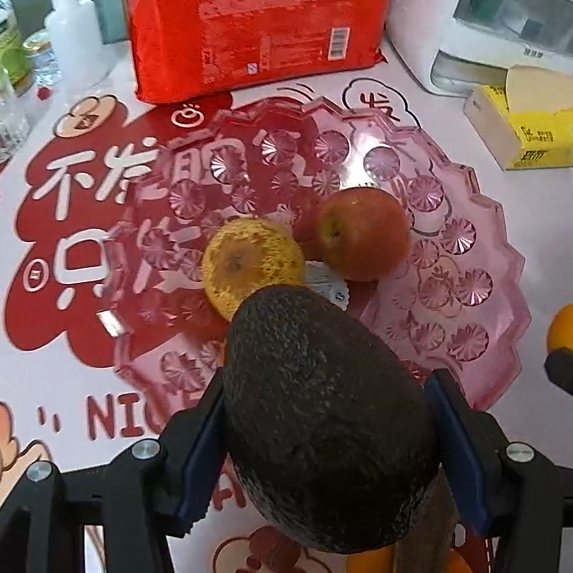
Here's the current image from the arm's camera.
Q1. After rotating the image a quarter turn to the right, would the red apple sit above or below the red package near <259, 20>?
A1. below

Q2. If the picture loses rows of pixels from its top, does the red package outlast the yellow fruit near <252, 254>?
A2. no

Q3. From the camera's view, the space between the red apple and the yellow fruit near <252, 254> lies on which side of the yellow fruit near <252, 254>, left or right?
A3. right

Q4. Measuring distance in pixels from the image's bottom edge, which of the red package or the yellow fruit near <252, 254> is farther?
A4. the red package

